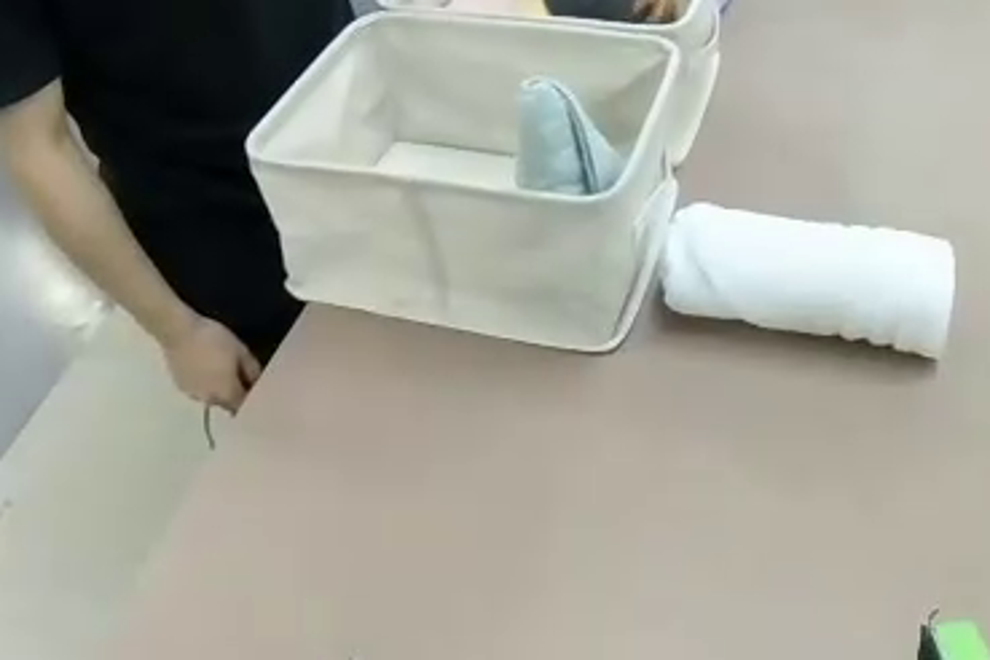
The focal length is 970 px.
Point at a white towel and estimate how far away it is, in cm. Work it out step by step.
Position in the image: (787, 275)
Edges: (666, 249), (951, 301)
Span in pixels = sqrt((951 - 666)^2 + (301 - 249)^2) = 290 px
Actual span: about 20.6 cm
Depth = focal length * actual span / span in pixels = 970 * 20.6 / 290 = 68.9 cm
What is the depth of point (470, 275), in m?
0.68
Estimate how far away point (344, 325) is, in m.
0.73
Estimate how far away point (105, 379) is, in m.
1.90
